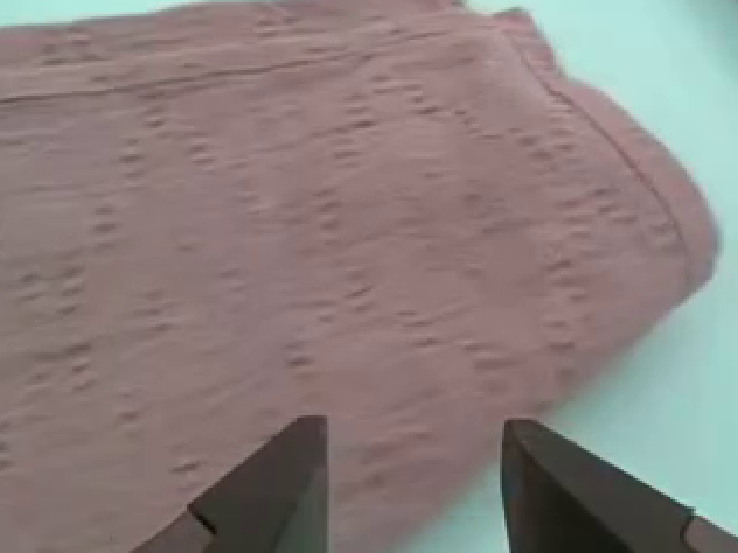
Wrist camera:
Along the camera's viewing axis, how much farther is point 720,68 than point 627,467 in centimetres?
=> 11.8 centimetres.
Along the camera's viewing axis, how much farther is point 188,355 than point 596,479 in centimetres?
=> 12.7 centimetres.
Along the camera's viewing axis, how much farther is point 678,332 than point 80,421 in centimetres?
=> 6.0 centimetres.
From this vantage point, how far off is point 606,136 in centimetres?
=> 27.7 centimetres.
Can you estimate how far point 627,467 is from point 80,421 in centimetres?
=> 15.4 centimetres.
